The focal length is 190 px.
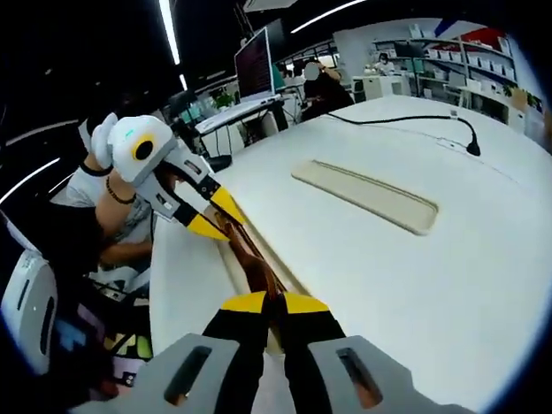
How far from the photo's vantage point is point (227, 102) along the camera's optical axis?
2419mm

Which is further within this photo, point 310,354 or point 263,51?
point 263,51

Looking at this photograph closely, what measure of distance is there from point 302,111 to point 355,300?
7.211ft

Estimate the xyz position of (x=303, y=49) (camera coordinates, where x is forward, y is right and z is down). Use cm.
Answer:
(412.1, 84.8, -477.4)

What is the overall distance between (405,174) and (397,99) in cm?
71.3

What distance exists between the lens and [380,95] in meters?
2.257

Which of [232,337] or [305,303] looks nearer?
[232,337]

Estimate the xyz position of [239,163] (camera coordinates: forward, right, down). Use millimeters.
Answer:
(456, -93, -111)

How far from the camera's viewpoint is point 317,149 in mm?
372

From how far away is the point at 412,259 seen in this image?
131 millimetres

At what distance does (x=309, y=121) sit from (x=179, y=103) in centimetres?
358.5

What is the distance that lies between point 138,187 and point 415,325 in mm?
302

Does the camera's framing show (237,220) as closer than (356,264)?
No

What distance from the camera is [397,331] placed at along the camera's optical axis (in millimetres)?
92

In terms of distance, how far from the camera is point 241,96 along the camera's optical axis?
701 mm

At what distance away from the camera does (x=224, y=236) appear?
0.195 meters

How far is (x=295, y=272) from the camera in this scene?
168 mm
